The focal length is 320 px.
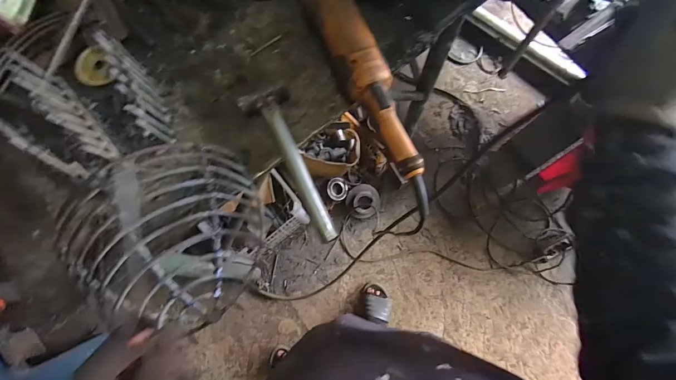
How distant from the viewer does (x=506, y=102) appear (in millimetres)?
1382

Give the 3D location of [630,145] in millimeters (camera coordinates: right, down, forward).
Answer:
(254, -39, 282)

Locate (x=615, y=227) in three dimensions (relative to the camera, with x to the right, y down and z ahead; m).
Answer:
(0.247, 0.033, 0.288)

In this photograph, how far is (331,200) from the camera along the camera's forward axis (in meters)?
1.267

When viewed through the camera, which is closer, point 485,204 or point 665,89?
point 665,89

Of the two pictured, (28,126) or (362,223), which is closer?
(28,126)

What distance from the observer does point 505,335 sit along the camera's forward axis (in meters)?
1.200

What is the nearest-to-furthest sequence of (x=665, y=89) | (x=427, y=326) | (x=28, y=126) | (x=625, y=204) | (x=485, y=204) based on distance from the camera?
(x=665, y=89) < (x=625, y=204) < (x=28, y=126) < (x=427, y=326) < (x=485, y=204)

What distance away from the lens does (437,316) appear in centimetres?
122.1

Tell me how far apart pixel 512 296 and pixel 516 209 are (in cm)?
33.7

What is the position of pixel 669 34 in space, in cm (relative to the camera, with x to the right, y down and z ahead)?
(25.7, -12.1, 25.2)

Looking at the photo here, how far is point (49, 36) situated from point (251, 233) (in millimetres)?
755

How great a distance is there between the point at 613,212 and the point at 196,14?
0.617m

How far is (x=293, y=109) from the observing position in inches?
18.74

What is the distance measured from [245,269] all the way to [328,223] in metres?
0.924

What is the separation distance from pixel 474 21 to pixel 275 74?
1371mm

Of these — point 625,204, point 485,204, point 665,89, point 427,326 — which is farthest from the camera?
point 485,204

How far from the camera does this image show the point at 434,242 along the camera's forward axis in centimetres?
128.6

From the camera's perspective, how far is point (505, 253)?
1.276m

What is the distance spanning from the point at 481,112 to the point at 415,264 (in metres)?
0.710

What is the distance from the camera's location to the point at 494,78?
1.431 metres

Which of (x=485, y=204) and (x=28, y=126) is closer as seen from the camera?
(x=28, y=126)

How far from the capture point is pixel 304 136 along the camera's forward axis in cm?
46.2
